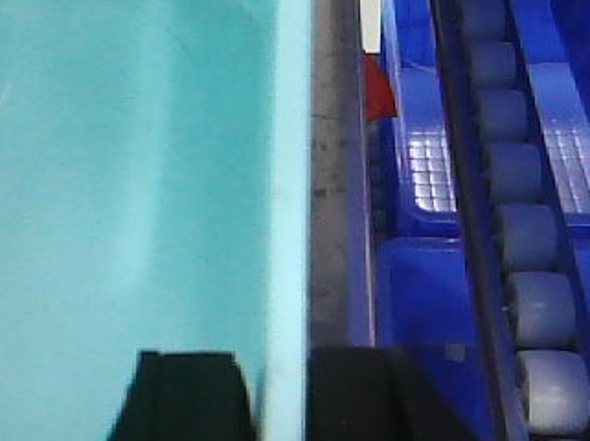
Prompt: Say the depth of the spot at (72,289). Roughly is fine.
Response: roughly 21 cm

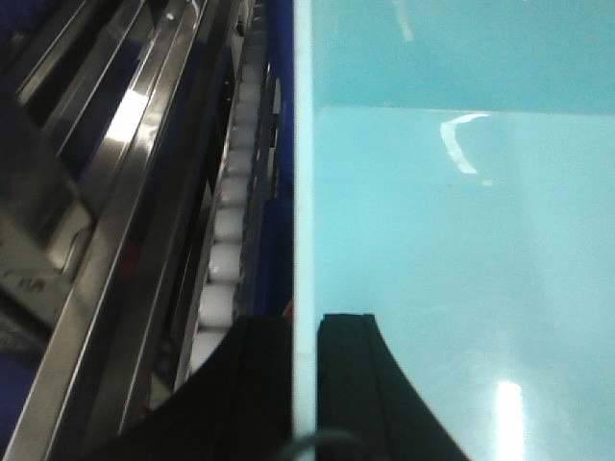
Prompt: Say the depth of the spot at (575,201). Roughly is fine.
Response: roughly 21 cm

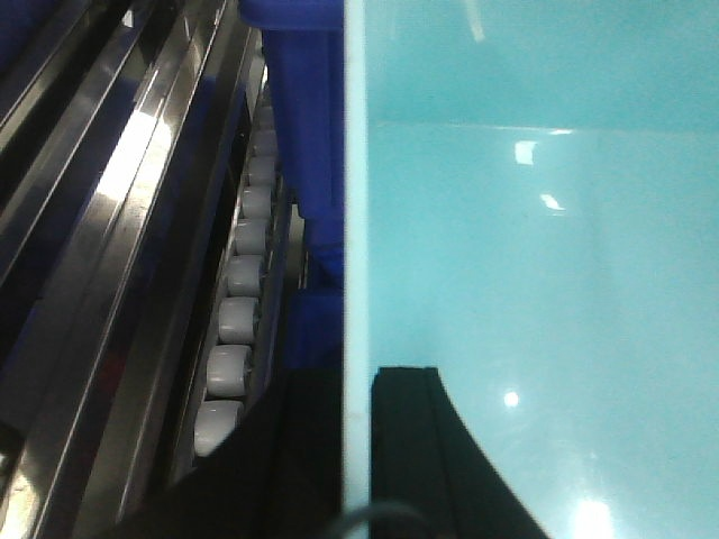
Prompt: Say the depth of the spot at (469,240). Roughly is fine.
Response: roughly 22 cm

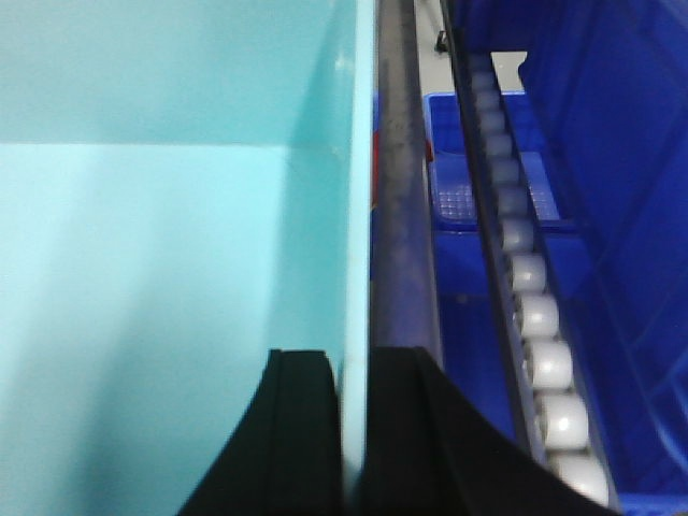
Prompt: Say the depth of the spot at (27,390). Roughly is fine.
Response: roughly 19 cm

